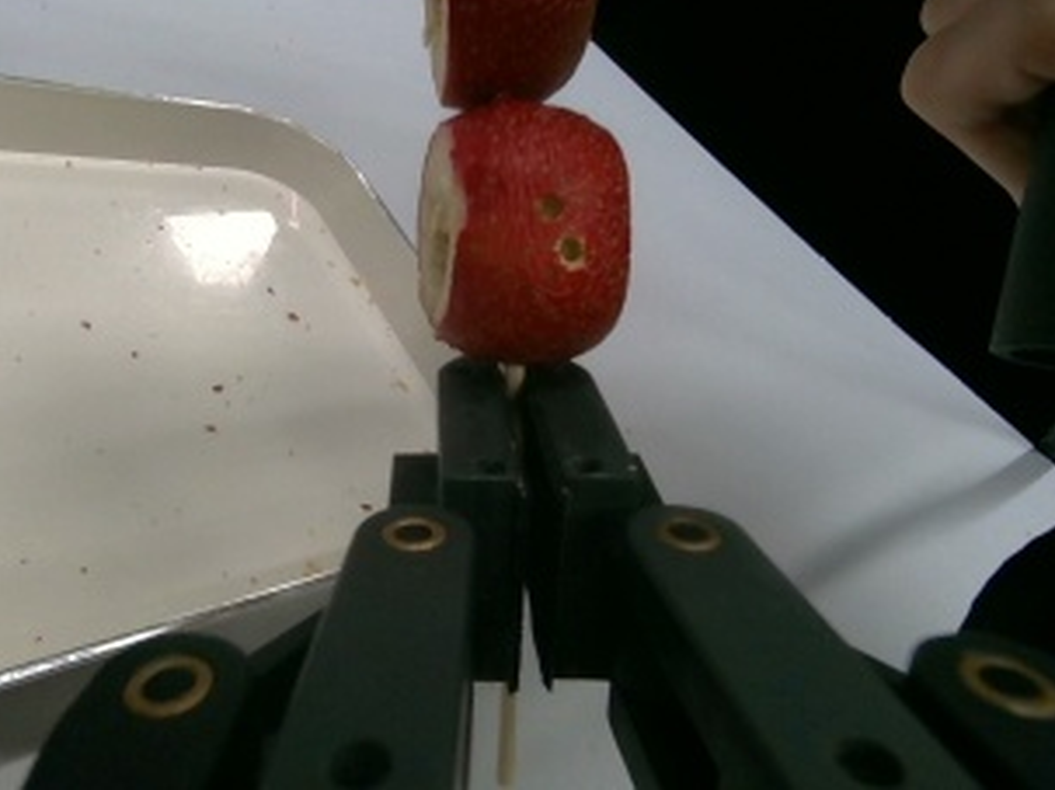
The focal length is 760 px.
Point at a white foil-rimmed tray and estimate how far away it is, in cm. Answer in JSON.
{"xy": [67, 356], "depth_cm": 15.8}
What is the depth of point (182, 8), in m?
0.30
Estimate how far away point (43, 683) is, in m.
0.12
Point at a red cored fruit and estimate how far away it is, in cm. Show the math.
Pixel: (524, 200)
Opposite edges: (524, 102), (524, 363)
Size in pixels = 363 - 102 = 261 px
True size ≈ 2.6 cm
Distance = focal length * true size / size in pixels = 760 * 2.6 / 261 = 7.6 cm
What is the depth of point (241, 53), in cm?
29.6
